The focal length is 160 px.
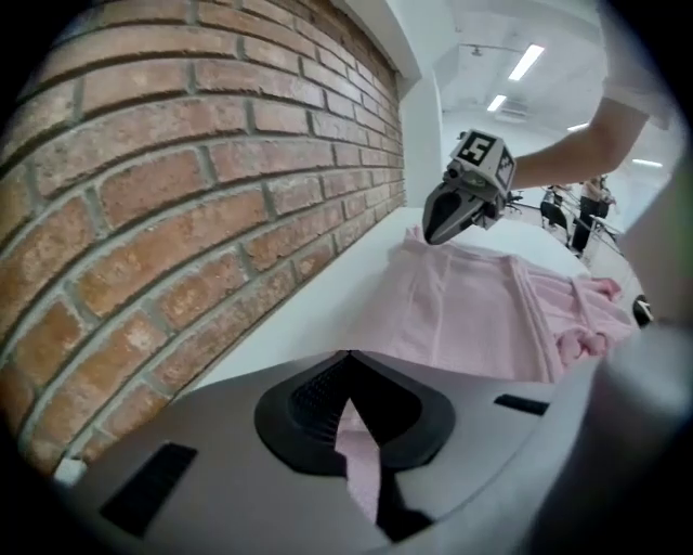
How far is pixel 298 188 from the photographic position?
23.7 cm

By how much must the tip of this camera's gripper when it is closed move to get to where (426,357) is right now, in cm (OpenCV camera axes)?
(6.4, 2.2, 1.9)

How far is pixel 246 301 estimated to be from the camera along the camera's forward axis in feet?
0.643

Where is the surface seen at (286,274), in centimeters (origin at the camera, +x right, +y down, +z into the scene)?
(-9.4, 0.2, 25.0)

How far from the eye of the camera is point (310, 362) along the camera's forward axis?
9.1cm

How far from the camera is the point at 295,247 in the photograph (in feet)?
0.841

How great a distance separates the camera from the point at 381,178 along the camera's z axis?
0.511 m

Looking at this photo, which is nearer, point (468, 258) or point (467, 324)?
point (467, 324)

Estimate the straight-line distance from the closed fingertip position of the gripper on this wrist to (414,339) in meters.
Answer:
0.071

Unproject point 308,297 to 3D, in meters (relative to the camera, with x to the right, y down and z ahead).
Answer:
(-0.056, 0.036, 0.236)

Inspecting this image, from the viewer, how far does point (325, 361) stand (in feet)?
0.306

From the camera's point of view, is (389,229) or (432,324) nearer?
(432,324)

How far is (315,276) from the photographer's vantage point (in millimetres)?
287

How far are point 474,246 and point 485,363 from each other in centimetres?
26.0

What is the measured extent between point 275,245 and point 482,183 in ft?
1.052

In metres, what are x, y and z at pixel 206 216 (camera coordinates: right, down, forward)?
(-0.148, -0.061, 0.137)

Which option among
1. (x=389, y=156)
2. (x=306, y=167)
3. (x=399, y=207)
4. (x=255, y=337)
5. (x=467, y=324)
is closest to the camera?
(x=467, y=324)

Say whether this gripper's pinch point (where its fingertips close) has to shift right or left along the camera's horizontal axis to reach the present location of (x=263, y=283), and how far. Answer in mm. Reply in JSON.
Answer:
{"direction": "left", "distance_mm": 124}

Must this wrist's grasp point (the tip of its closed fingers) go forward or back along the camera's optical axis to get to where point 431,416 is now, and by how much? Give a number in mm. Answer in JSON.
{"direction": "back", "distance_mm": 69}

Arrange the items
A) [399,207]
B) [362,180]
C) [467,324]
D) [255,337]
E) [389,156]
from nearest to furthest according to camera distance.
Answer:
[467,324] → [255,337] → [362,180] → [389,156] → [399,207]

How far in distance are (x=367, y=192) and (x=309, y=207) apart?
9.68 inches

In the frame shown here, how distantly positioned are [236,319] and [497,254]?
445 millimetres

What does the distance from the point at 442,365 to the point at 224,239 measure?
0.840ft

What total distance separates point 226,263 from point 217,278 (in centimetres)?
2.0

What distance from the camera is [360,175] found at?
0.389m

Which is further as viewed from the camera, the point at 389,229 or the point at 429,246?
the point at 389,229

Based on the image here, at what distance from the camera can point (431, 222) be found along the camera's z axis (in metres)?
0.247
